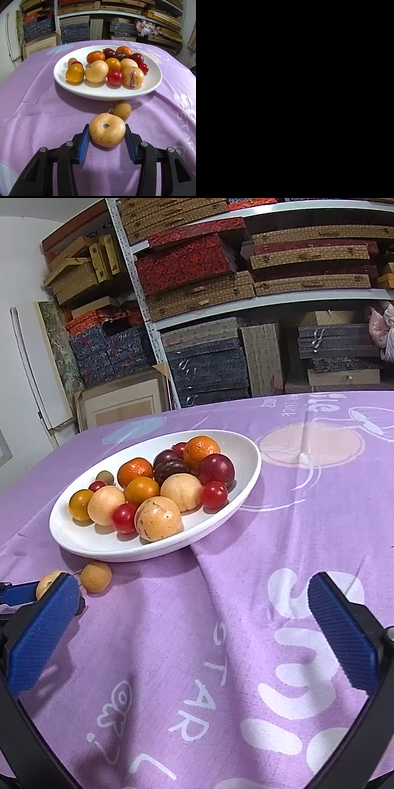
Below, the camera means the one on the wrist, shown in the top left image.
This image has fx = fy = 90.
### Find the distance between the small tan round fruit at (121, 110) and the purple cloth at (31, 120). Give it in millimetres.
Close to 162 millimetres.

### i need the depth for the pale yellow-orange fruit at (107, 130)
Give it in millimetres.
Around 98 millimetres.

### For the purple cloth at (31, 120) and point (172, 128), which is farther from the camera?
It would be the purple cloth at (31, 120).

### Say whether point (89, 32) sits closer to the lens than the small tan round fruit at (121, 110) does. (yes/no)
no

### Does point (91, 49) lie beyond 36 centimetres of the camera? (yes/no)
no

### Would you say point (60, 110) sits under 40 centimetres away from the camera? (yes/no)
yes

